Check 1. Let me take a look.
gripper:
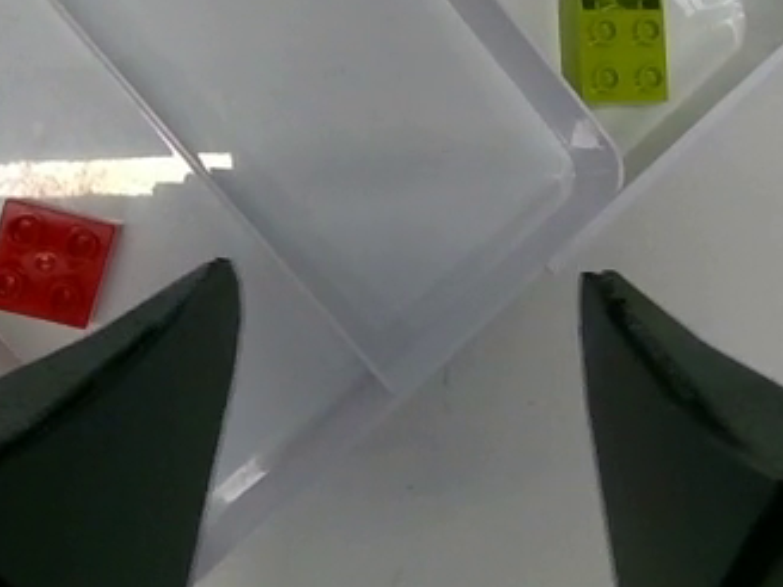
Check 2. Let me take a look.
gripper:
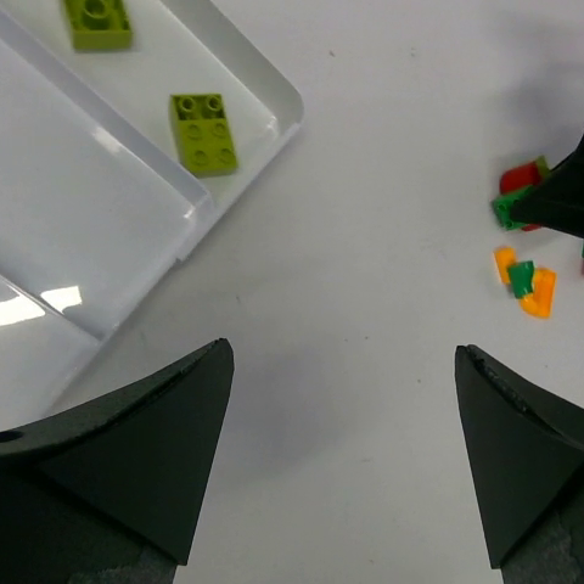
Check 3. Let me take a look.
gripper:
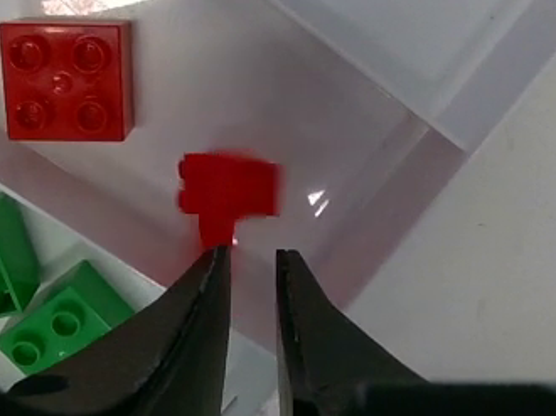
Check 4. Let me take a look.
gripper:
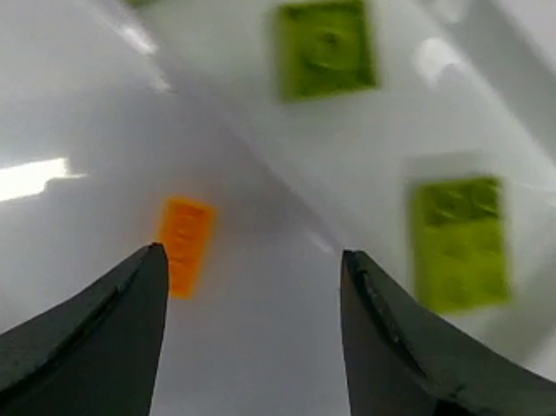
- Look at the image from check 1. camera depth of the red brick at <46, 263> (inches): 10.6
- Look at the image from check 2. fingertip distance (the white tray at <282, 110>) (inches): 9.2
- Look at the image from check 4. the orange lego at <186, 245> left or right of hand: left
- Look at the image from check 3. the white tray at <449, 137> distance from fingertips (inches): 2.8
